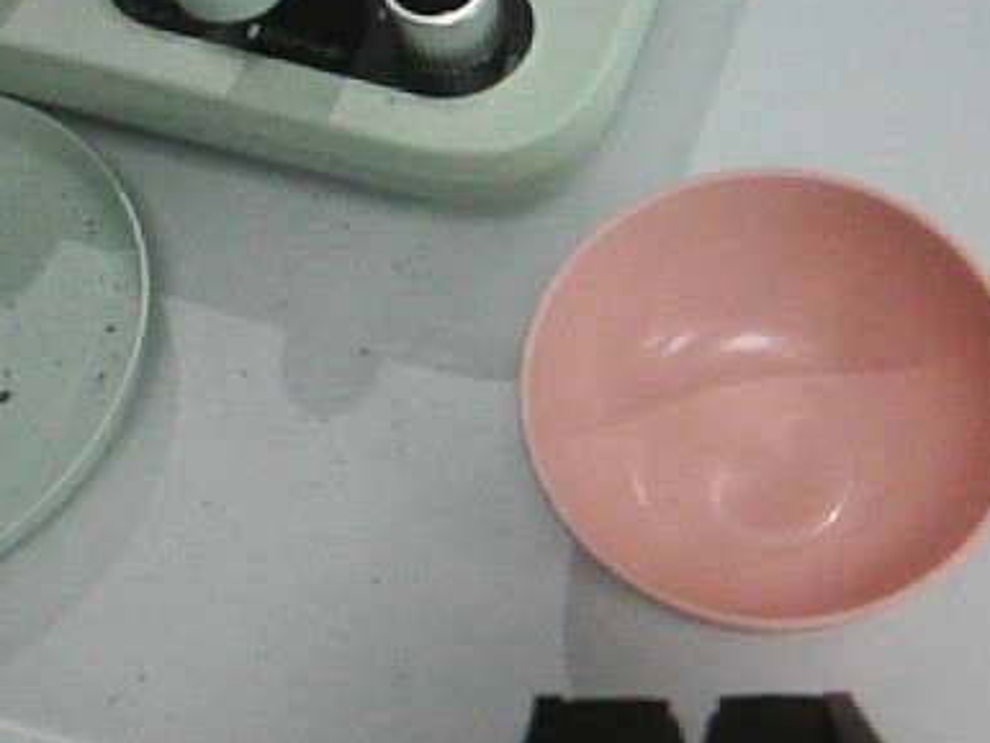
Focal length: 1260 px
width of the pink bowl? Report lengths in millimetres. approximately 131 mm
How far is the pink bowl at (772,392) from the green plate at (1,255)? Report lengths in millimetres. approximately 253 mm
